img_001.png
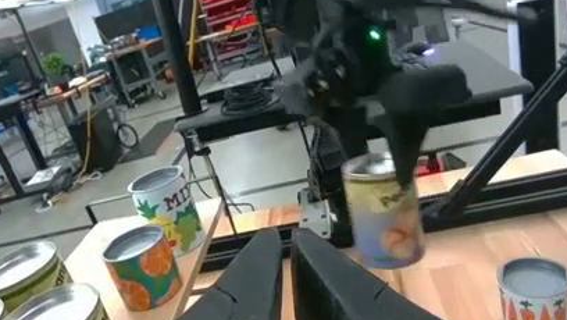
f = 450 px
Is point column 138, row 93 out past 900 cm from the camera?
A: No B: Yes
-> A
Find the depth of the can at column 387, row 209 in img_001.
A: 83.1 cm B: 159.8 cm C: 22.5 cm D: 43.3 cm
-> D
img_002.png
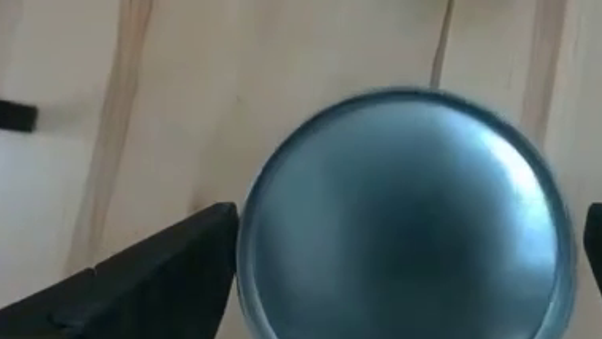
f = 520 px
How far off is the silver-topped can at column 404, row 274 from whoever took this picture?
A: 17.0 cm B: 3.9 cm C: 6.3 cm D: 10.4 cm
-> D
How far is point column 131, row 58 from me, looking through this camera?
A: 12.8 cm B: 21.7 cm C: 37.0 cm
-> B
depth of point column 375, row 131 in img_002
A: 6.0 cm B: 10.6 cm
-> B
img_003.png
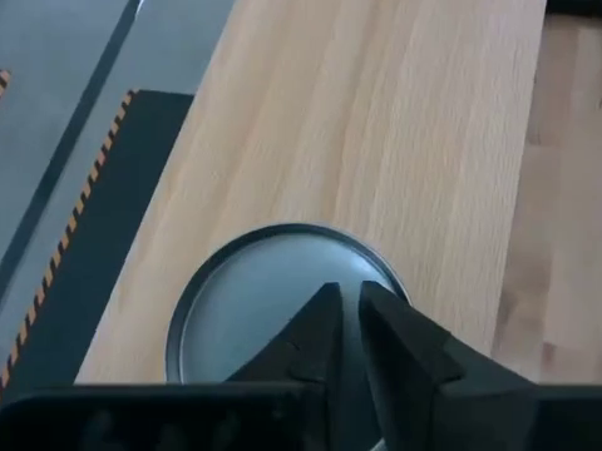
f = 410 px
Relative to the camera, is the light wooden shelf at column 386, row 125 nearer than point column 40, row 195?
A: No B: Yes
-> B
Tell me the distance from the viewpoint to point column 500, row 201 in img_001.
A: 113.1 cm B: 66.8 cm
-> B
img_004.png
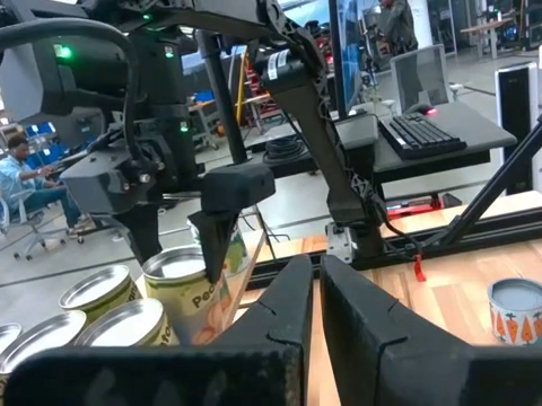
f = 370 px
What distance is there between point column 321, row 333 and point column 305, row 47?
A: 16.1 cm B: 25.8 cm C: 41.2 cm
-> C
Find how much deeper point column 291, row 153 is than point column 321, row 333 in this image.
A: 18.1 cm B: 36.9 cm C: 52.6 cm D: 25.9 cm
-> C
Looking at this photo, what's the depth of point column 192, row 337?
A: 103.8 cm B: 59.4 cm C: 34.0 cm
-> C
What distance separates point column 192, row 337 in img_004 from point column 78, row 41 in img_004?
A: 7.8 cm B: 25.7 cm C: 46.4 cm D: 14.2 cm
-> B
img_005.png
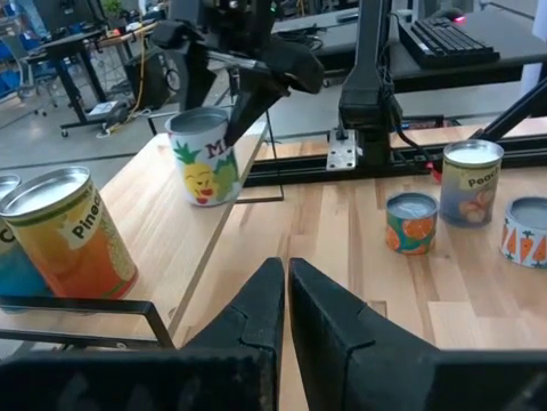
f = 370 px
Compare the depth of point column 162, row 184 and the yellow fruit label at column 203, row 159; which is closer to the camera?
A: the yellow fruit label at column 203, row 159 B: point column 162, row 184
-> A
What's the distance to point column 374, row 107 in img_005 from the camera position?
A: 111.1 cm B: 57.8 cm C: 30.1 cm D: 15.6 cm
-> B
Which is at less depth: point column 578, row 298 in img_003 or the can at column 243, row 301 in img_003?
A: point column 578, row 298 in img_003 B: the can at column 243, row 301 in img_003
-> B
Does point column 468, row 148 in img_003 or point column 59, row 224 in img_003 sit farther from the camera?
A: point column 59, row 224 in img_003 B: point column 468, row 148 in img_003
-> A
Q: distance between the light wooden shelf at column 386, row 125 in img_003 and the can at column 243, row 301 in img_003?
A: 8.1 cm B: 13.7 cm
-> B
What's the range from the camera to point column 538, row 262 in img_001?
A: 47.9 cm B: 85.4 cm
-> A
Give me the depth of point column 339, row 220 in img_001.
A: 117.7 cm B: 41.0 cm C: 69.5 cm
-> C
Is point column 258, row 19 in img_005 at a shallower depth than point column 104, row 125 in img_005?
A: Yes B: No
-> A
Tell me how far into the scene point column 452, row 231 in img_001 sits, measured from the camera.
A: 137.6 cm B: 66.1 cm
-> B
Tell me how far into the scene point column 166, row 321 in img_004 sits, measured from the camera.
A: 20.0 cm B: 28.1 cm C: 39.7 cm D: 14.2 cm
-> B
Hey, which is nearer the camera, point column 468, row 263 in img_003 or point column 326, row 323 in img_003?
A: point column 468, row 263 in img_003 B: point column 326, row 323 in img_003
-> B
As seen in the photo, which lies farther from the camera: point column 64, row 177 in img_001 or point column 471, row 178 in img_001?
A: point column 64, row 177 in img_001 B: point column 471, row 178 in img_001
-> A
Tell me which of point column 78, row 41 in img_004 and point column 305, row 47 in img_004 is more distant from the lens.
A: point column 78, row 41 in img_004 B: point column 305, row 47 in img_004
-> B
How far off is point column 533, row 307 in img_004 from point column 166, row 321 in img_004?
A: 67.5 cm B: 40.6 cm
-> B
